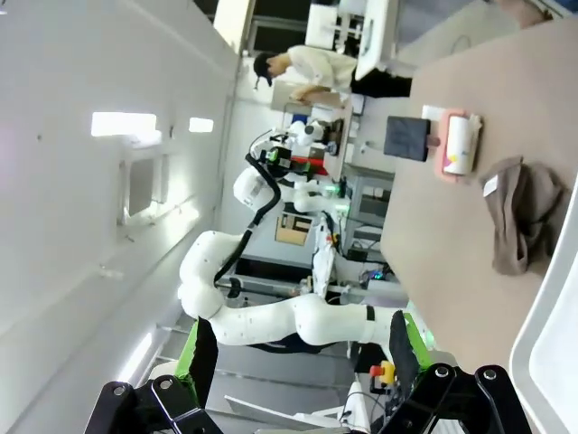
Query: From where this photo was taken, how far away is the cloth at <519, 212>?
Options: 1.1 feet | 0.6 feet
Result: 1.1 feet
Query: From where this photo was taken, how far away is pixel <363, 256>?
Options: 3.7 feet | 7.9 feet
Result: 7.9 feet
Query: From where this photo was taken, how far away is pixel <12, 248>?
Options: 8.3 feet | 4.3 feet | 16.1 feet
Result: 4.3 feet
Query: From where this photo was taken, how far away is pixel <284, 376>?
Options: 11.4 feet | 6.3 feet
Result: 11.4 feet
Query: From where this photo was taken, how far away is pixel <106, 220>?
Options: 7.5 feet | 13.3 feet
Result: 7.5 feet
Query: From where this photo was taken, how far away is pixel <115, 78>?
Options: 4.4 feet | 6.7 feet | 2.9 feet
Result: 6.7 feet
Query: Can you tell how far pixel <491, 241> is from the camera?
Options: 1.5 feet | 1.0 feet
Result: 1.5 feet
